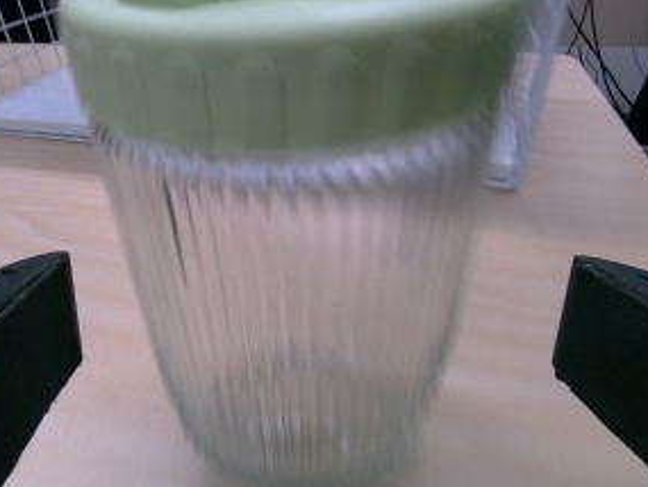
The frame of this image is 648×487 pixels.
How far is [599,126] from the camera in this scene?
35.6cm

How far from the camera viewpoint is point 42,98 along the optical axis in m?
0.40

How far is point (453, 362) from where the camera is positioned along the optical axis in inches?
7.64

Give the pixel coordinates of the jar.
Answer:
(285,224)

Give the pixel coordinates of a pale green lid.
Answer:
(285,46)

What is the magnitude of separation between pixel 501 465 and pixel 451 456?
15 millimetres

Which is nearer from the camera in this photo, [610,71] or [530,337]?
[530,337]

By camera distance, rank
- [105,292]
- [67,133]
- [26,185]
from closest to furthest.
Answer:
[105,292]
[26,185]
[67,133]

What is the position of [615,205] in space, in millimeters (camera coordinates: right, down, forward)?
(152, -20, 279)

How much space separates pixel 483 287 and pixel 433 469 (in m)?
0.09

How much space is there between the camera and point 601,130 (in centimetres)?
35.2

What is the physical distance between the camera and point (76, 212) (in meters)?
0.27

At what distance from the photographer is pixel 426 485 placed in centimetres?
15.7

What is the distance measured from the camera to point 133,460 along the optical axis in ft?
0.52

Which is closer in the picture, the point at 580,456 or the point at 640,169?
the point at 580,456

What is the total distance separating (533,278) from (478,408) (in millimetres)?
78

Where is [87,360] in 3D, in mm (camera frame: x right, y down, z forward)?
(-95, 47, 190)

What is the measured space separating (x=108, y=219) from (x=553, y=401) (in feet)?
0.75

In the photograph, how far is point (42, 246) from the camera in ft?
0.81
